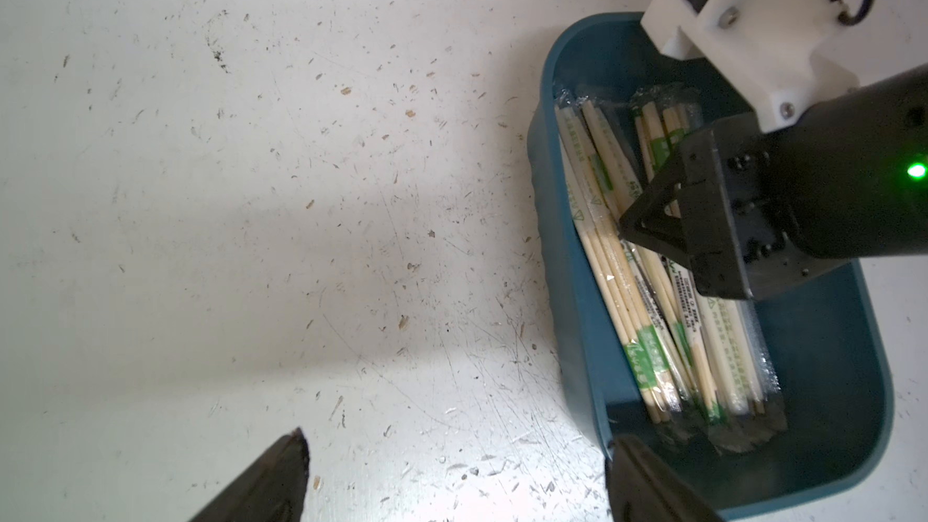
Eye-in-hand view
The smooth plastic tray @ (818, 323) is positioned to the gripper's right.
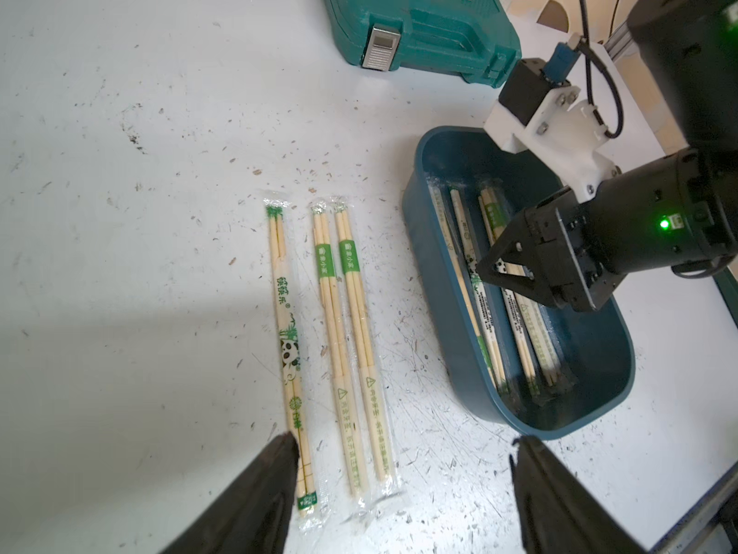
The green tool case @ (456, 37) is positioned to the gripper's right.
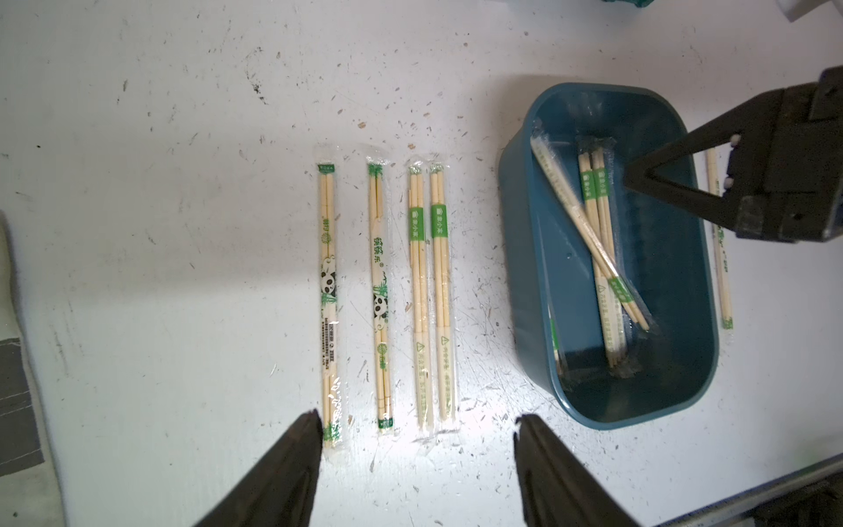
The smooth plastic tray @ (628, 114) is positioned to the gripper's right.
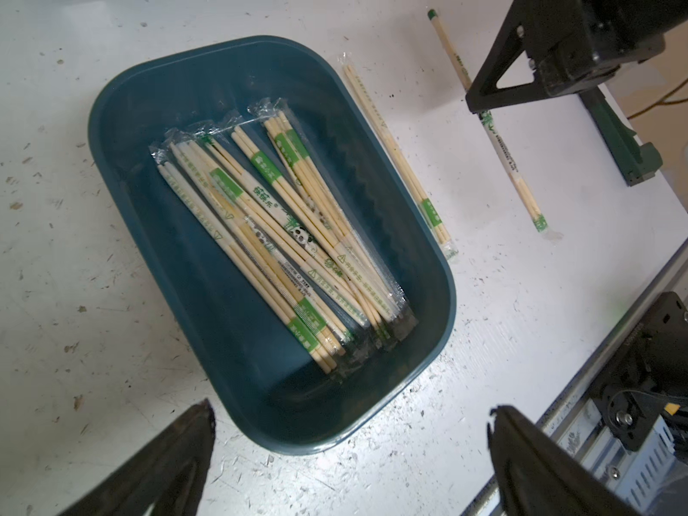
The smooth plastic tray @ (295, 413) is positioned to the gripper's left.
